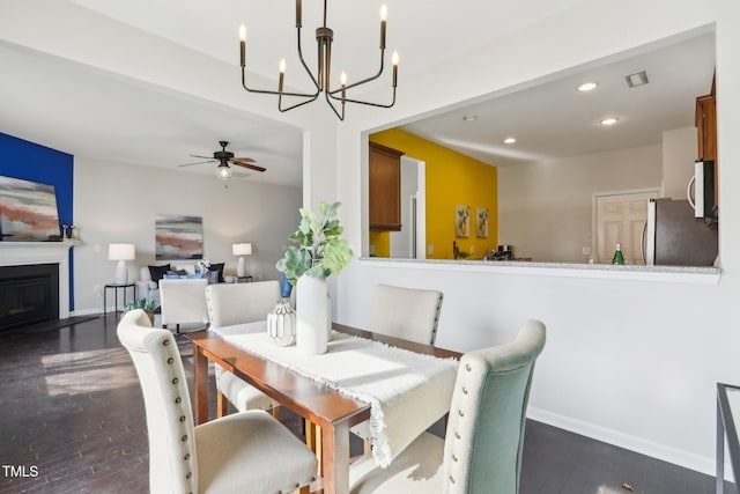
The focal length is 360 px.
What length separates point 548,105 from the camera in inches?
142

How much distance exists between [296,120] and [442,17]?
4.93 ft

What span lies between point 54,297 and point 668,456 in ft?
23.9

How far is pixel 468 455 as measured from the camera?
85 cm

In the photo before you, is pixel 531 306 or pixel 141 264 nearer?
pixel 531 306

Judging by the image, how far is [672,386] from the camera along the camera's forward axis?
1.93 m

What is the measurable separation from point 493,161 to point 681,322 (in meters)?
4.53

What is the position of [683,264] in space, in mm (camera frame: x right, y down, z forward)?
(2020, 112, 2344)

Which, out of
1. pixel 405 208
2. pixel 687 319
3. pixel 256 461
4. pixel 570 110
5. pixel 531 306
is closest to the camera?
pixel 256 461

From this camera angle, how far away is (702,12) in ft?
5.99

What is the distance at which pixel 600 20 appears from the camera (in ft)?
6.95

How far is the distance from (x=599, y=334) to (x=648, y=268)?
18.3 inches

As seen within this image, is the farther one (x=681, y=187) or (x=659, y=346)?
(x=681, y=187)

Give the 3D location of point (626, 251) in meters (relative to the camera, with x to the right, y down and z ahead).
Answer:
(3.73, 0.07, 5.30)

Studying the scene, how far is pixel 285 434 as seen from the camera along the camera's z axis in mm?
1365

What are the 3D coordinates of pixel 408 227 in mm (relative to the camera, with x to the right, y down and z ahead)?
(697, -354, 6555)

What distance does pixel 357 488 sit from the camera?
1.10 m

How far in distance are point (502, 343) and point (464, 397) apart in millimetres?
1917

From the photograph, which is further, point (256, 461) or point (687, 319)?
point (687, 319)

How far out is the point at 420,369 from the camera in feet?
4.42

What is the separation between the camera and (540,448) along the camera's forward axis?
2078 millimetres

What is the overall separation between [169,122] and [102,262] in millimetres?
3413

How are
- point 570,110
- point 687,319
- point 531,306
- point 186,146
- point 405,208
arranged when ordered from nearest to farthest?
point 687,319 → point 531,306 → point 570,110 → point 186,146 → point 405,208
